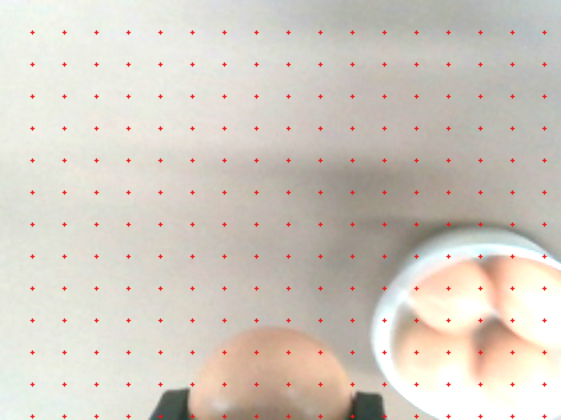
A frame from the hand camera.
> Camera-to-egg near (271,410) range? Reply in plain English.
I'd say 13.7 cm.
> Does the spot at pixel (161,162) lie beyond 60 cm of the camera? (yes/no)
No.
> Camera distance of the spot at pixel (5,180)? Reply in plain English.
37.9 cm or so.
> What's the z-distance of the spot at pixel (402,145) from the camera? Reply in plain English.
I'd estimate 32.1 cm.
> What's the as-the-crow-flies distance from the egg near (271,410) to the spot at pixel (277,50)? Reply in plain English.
Best guess: 21.9 cm.
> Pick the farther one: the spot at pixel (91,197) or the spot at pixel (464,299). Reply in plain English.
The more distant is the spot at pixel (91,197).
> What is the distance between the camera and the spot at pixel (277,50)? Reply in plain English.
That's 31.2 cm.
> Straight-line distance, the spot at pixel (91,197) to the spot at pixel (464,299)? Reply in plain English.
Looks like 23.2 cm.
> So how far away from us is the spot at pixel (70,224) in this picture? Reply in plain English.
About 38.4 cm.
